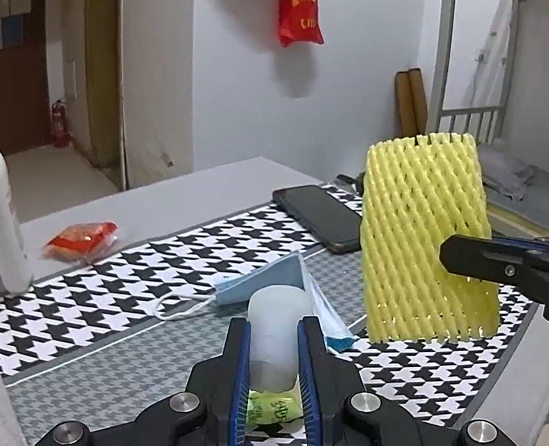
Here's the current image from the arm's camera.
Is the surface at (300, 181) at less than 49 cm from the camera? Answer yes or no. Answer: No
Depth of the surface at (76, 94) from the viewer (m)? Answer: ~2.750 m
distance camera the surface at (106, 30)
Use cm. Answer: ~225.2 cm
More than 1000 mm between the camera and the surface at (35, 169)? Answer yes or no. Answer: Yes
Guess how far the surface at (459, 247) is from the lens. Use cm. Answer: ~16.6 cm
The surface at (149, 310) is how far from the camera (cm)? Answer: ~33.0 cm
